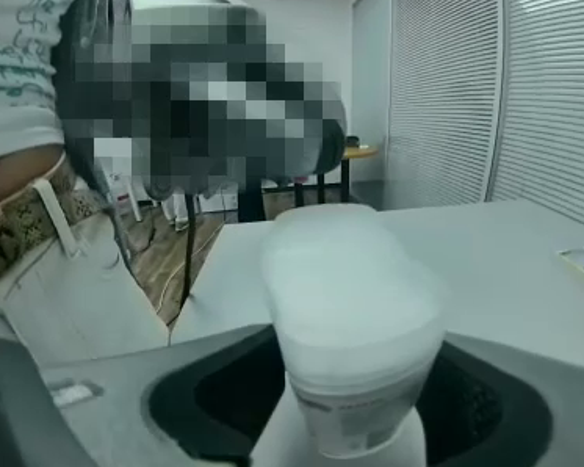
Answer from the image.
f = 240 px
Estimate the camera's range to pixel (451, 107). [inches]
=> Looking through the camera, pixel (451, 107) is about 37.7 inches away.
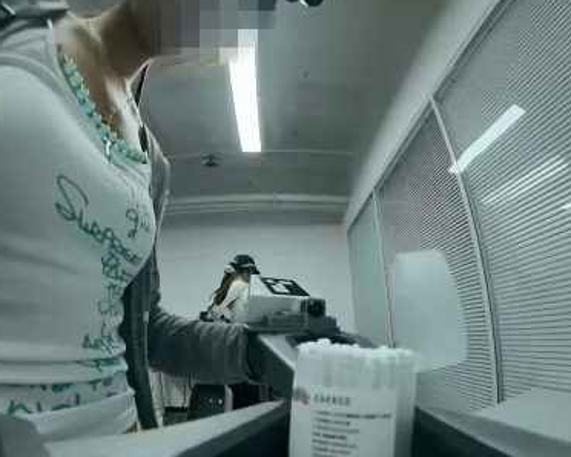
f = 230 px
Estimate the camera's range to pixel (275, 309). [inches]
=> Looking through the camera, pixel (275, 309) is about 9.5 inches away.
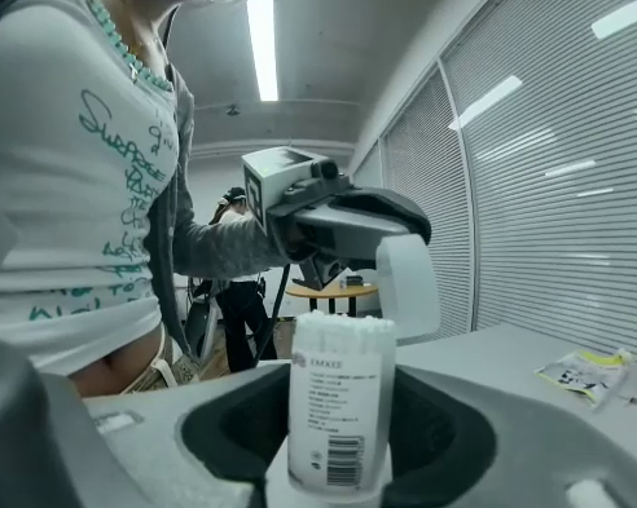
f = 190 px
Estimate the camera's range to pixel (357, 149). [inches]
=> Looking through the camera, pixel (357, 149) is about 113.7 inches away.
